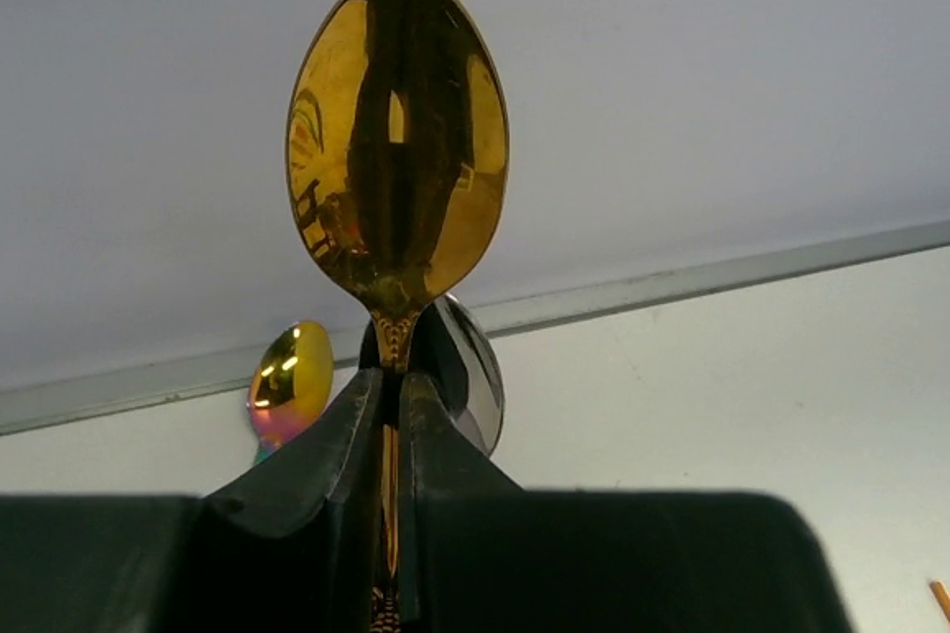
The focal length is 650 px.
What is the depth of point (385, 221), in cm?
12.0
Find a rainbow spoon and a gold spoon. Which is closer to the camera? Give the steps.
Rainbow spoon: at (291, 377), depth ≈ 32.6 cm
Gold spoon: at (398, 140), depth ≈ 11.4 cm
Depths: 11.4 < 32.6
Answer: gold spoon
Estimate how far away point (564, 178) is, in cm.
35.5
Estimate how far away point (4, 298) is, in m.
0.305
